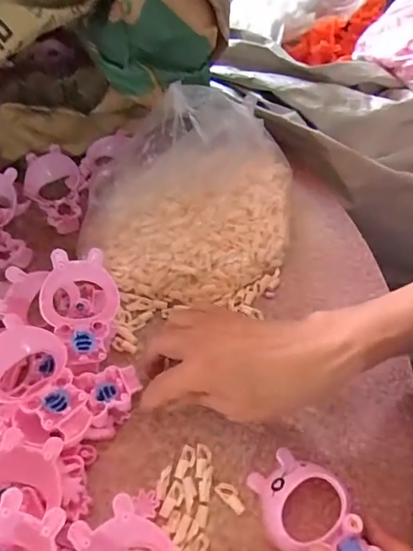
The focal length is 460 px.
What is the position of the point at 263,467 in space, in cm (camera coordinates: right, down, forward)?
(4.2, 14.1, 33.8)

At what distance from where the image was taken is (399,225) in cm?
55.4

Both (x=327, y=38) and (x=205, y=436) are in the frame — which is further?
(x=327, y=38)

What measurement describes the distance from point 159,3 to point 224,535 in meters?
0.45

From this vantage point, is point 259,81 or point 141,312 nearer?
point 141,312

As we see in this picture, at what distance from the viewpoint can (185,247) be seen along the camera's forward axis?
44.0cm

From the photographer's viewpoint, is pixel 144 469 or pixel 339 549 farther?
pixel 144 469

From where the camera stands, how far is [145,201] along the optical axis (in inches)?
17.94

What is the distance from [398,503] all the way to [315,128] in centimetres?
39.0

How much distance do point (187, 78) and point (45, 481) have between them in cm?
46.1

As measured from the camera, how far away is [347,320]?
12.46 inches

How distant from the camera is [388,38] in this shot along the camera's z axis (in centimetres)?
57.3

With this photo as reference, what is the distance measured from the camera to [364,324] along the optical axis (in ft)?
1.03

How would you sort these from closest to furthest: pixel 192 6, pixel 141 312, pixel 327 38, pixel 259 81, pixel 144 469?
pixel 144 469
pixel 141 312
pixel 192 6
pixel 259 81
pixel 327 38

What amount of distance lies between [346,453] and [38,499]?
0.734 feet

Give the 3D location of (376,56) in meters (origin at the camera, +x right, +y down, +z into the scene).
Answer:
(0.210, -0.271, 0.567)

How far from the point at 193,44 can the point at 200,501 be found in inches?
18.46

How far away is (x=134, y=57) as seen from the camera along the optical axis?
488 millimetres

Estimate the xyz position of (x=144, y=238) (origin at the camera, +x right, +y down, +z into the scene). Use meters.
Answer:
(-0.059, -0.035, 0.437)

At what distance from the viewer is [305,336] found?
310 mm

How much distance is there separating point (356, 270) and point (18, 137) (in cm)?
41.8

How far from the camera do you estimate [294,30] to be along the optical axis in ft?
2.23

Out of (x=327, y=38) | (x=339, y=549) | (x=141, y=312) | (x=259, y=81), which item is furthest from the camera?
(x=327, y=38)
